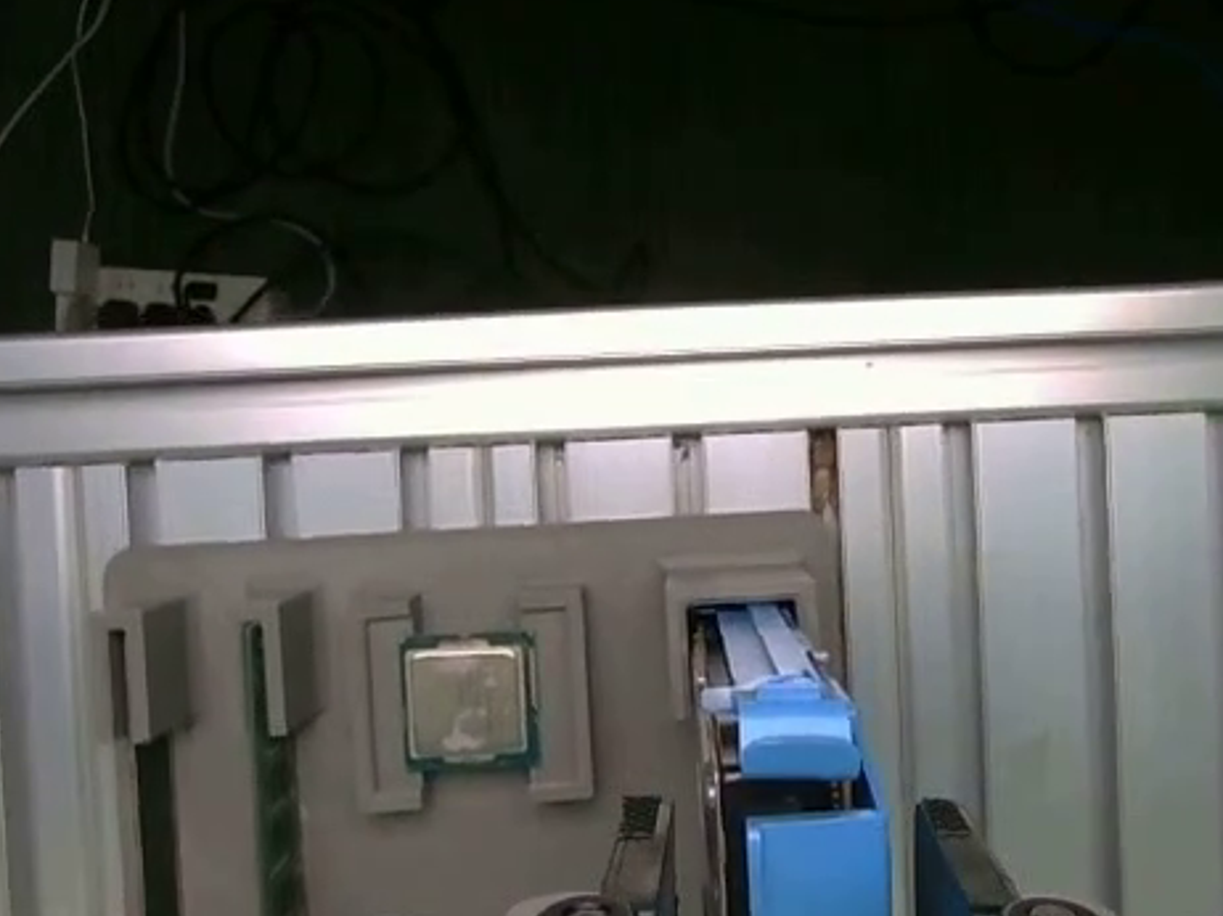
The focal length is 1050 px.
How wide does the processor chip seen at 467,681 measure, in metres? 0.034 m
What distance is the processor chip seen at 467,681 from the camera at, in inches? 11.2 in
